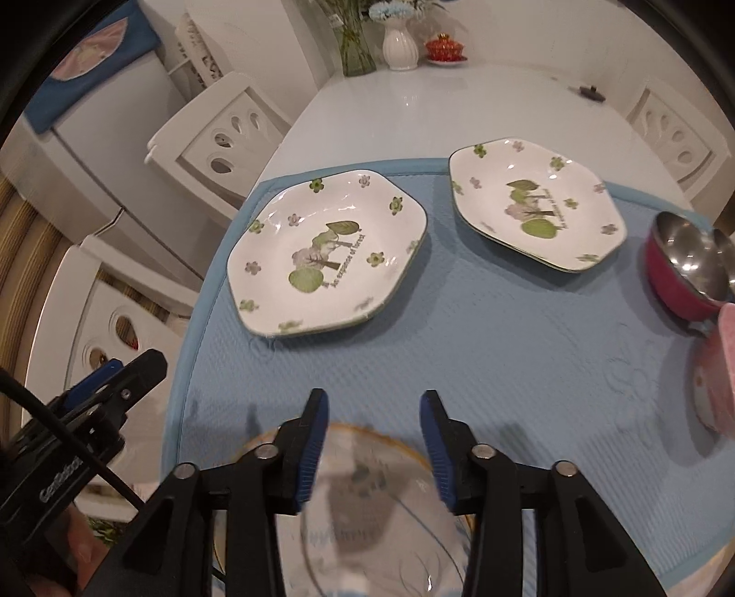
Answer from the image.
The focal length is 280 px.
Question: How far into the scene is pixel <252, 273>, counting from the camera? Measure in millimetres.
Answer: 240 mm

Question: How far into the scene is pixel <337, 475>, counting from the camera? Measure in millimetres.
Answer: 167 mm

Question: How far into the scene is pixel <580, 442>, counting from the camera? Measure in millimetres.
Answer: 137 mm

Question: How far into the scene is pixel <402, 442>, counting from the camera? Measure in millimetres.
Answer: 168 mm

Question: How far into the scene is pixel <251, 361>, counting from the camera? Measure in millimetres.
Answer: 217 mm

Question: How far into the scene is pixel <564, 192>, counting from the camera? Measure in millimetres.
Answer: 219 mm

